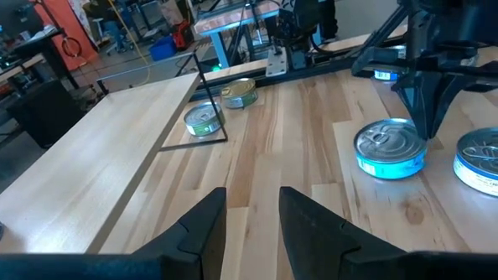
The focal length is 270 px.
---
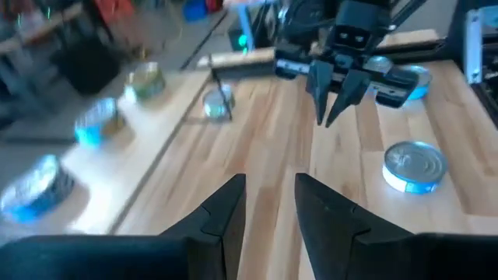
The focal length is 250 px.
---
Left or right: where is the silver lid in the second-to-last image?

right

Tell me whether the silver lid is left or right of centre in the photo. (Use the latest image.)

left

